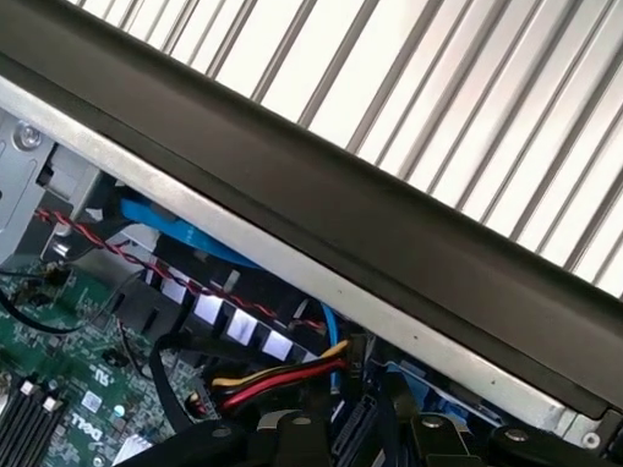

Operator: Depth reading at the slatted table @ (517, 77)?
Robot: approx. 32.3 cm
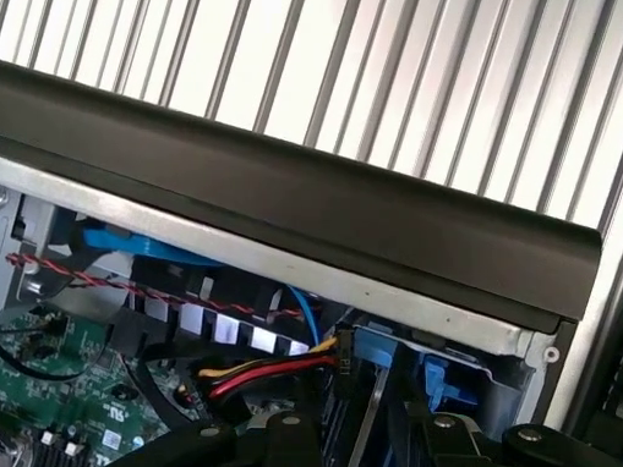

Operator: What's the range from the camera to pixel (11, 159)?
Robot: approx. 19.5 cm
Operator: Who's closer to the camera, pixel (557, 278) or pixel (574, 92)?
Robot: pixel (557, 278)
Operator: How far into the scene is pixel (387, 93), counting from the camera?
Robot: approx. 34.1 cm
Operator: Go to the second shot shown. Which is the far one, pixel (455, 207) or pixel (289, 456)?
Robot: pixel (455, 207)
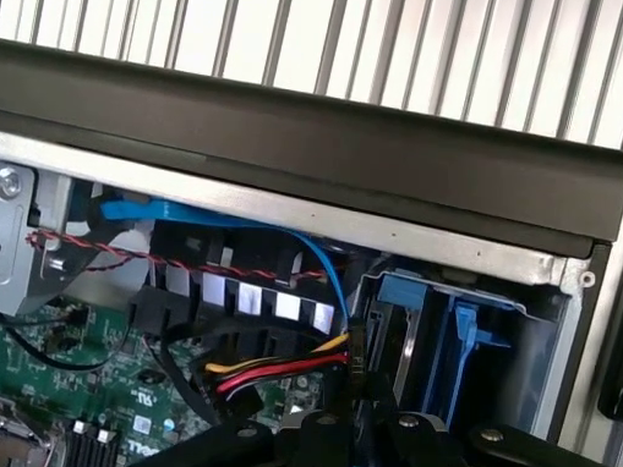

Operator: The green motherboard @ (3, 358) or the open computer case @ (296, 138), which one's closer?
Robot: the open computer case
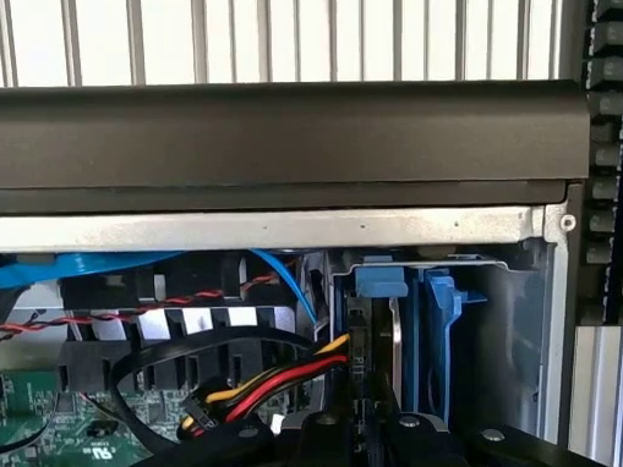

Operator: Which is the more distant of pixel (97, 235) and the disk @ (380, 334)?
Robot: the disk @ (380, 334)
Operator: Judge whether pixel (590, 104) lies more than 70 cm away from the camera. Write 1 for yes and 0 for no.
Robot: 0
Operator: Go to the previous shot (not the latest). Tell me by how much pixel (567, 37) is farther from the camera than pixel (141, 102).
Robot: approx. 13.2 cm
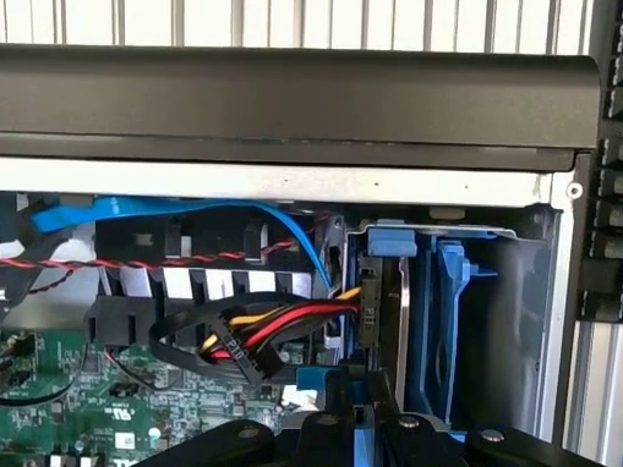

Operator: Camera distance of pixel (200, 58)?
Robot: approx. 15.4 cm
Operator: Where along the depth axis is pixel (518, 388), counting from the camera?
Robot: approx. 18.4 cm
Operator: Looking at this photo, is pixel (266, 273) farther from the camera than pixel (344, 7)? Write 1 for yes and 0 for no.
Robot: 0
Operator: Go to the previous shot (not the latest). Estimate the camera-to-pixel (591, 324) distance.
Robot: approx. 29.2 cm
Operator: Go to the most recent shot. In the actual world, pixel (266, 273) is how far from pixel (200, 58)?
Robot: approx. 10.5 cm
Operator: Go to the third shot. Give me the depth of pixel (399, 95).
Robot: approx. 33.5 cm
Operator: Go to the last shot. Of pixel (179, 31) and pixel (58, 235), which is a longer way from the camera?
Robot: pixel (179, 31)
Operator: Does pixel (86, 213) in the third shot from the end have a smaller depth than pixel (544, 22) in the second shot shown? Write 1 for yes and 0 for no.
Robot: 1
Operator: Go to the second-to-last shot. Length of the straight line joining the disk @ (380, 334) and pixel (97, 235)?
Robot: approx. 9.6 cm
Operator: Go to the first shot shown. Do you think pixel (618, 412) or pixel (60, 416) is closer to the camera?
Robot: pixel (618, 412)
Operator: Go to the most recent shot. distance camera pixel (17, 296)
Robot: approx. 18.4 cm
